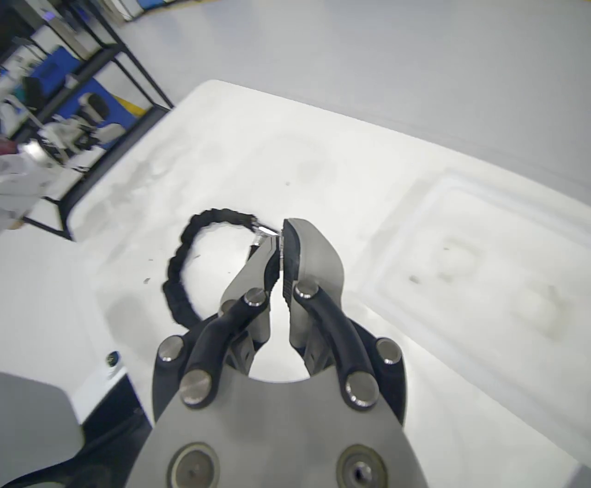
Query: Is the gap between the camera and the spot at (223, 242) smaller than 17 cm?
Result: No.
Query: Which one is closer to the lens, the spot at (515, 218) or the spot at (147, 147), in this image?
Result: The spot at (515, 218).
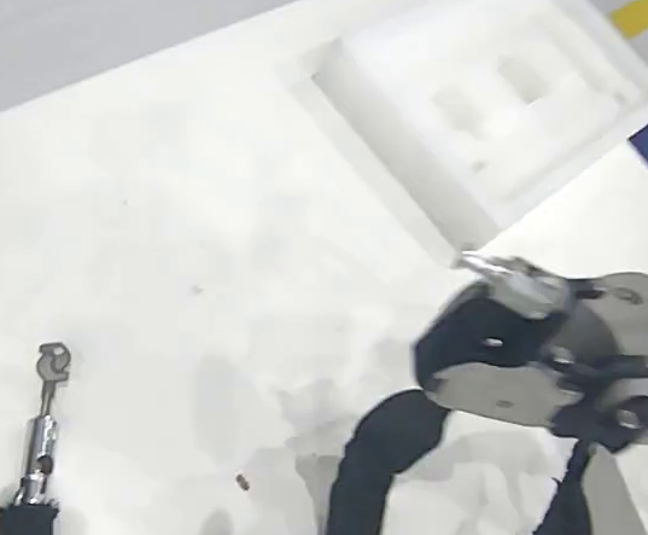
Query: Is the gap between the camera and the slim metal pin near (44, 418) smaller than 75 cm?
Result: Yes.
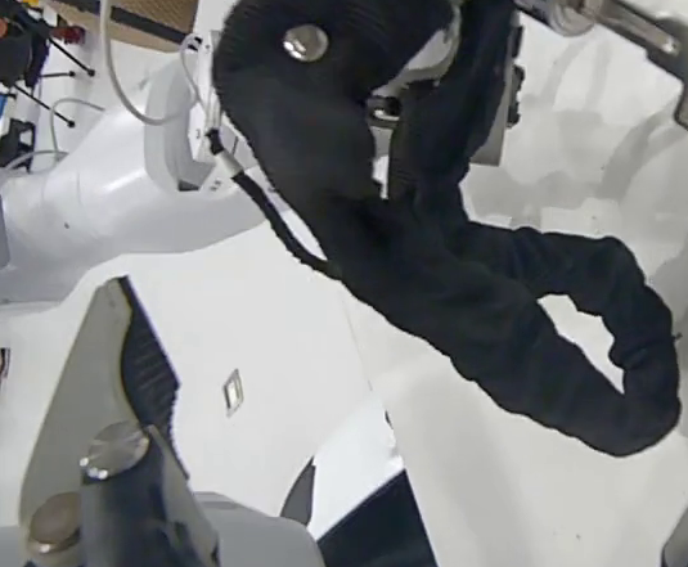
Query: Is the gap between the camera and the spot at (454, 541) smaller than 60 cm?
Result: Yes.
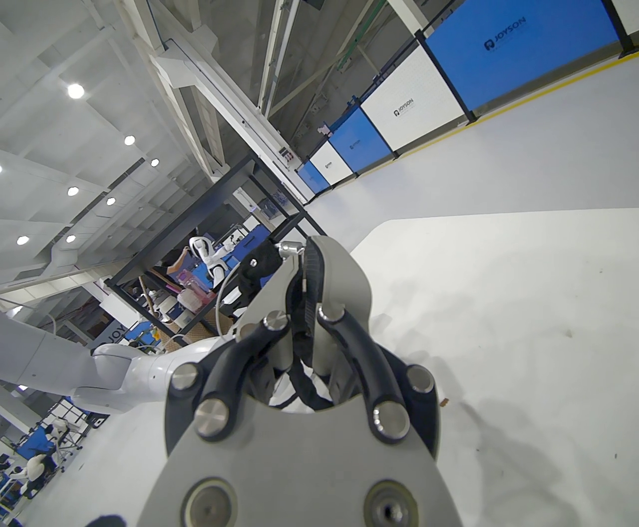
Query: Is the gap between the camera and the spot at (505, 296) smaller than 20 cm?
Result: No.
